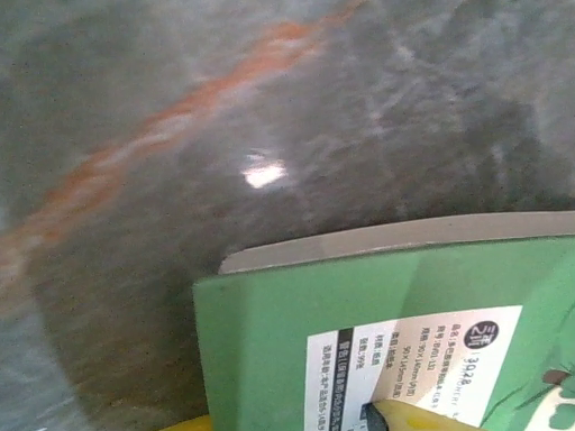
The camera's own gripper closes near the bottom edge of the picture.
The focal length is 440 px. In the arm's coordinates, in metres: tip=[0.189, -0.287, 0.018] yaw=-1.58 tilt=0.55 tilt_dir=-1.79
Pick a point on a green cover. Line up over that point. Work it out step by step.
Green cover: at (271, 360)
Spot straight below the gripper: (303, 422)
Error right in the image ~ -0.008 m
Error up in the image ~ 0.027 m
Image right, in the arm's axes = (cos(yaw), sin(yaw)) = (cos(-1.58), sin(-1.58)) = (-0.009, -1.000)
Image up, in the arm's axes = (-sin(yaw), cos(yaw)) = (1.000, -0.009)
Move = error right * image right + error up * image up = -0.008 * (-0.009, -1.000) + 0.027 * (1.000, -0.009) = (0.027, 0.008) m
Goal = tip + move = (0.189, -0.287) + (0.027, 0.008) = (0.216, -0.279) m
Distance to move = sqrt(0.027**2 + 0.008**2) = 0.028 m
Already lined up (within 0.02 m)? 0.028 >= 0.02, so no
